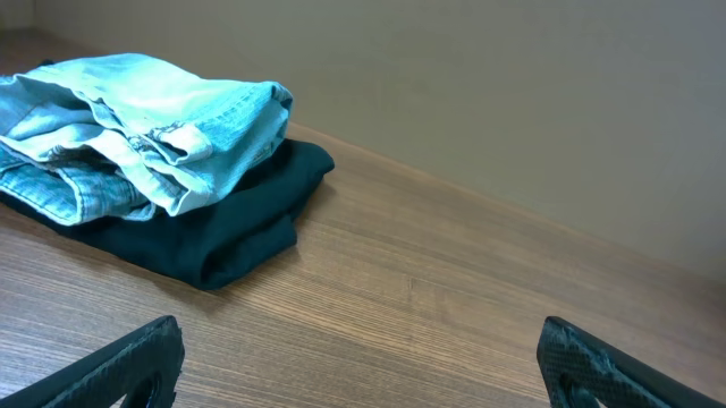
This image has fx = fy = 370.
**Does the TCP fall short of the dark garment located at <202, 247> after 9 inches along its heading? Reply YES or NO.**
NO

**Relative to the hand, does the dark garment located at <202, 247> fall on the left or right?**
Left

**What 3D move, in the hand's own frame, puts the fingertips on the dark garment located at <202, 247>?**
Left by 4.6 inches, down by 2.9 inches, forward by 6.1 inches

